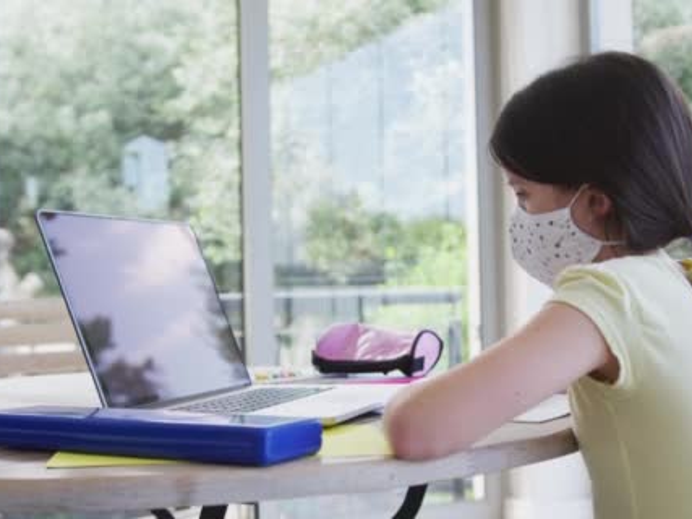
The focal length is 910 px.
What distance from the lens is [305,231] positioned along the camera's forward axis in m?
3.15

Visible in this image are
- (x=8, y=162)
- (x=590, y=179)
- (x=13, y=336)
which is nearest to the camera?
(x=590, y=179)

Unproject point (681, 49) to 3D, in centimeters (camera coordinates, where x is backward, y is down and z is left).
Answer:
(-301, -70, -112)

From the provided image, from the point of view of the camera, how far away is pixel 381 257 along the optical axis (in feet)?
10.6

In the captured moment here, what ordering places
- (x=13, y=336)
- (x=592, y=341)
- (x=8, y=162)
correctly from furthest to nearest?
1. (x=8, y=162)
2. (x=13, y=336)
3. (x=592, y=341)

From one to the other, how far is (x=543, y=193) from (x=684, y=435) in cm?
33

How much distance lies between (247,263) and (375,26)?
961 millimetres

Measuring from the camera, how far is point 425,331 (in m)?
1.53

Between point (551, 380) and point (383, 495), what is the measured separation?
7.98 feet

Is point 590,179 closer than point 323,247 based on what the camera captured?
Yes

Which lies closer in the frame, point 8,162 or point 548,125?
point 548,125

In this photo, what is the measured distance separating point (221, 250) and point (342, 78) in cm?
73

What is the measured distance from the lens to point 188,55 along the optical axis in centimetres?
309

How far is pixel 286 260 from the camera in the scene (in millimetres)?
3130

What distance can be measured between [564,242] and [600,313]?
0.98ft

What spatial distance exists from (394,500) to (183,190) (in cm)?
126

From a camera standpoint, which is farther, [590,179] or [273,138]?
[273,138]

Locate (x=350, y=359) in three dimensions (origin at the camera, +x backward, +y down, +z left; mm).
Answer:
(-1572, 171, -9)

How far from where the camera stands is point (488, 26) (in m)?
3.30

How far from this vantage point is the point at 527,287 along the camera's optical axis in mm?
3055

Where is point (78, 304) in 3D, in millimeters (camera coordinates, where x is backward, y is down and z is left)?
(-1053, 50, 302)

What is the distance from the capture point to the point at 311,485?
77cm

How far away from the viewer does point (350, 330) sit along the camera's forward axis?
64.1 inches
